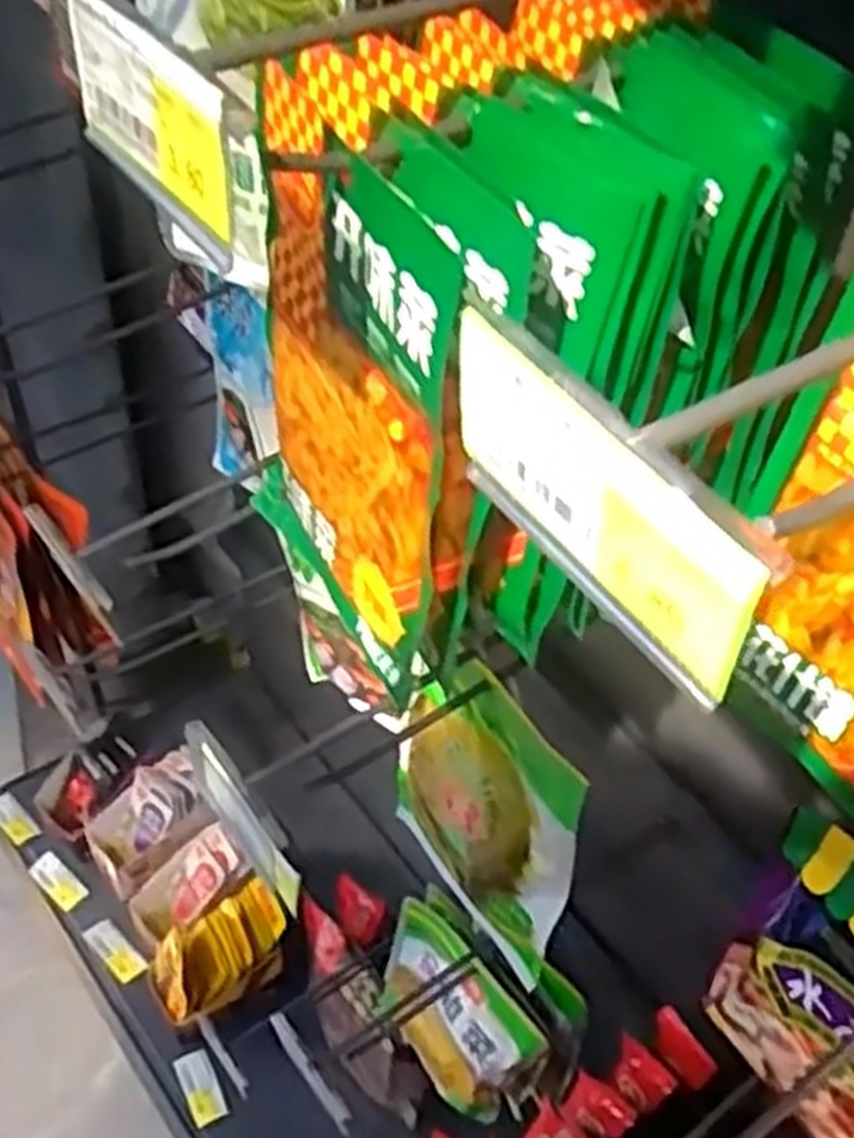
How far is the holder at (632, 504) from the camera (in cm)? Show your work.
Edge pixels: (458, 358), (747, 639)
Real size: about 7.9 cm
Apparent size = sqrt((747 - 458)^2 + (639 - 358)^2) = 403 px
Focal length: about 1100 px
Depth = focal length * real size / apparent size = 1100 * 7.9 / 403 = 21.6 cm
